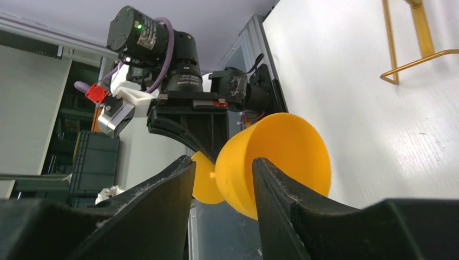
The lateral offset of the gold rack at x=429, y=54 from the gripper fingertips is 23.3 cm right.
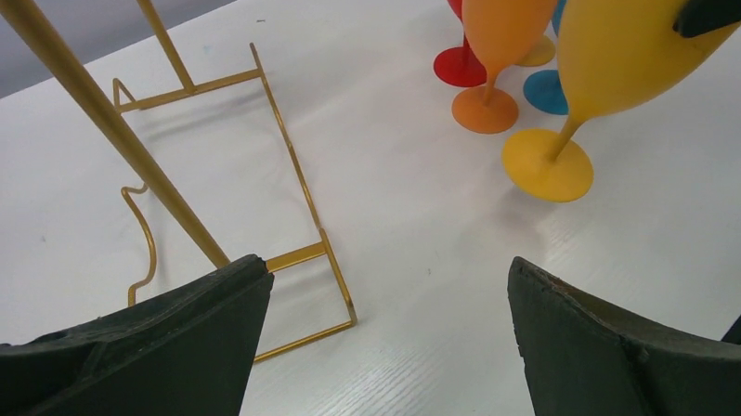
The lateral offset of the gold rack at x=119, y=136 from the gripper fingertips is 11.5 cm left.
